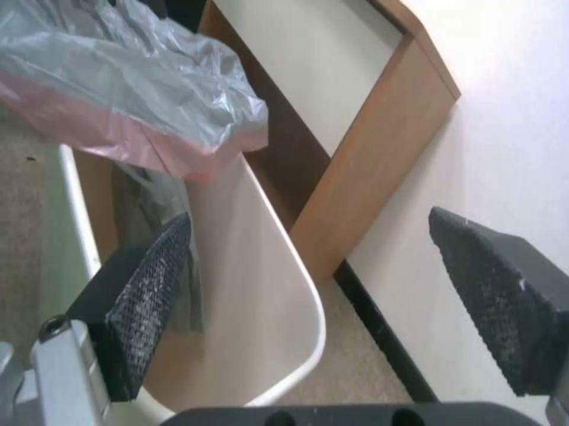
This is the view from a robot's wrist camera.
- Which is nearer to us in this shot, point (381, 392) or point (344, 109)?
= point (344, 109)
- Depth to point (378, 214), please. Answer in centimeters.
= 70.6
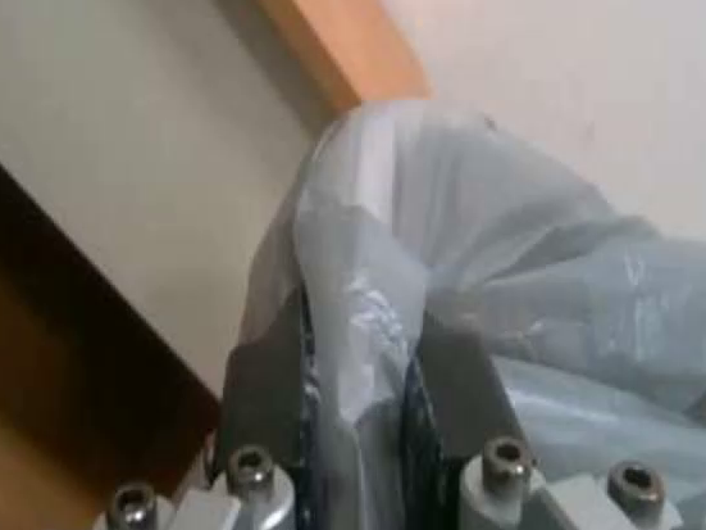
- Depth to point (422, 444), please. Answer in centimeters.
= 11.0
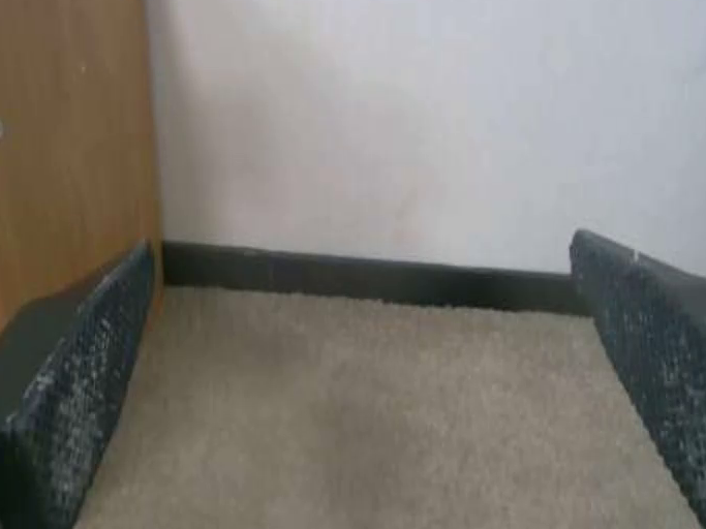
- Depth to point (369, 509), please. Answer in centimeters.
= 49.9
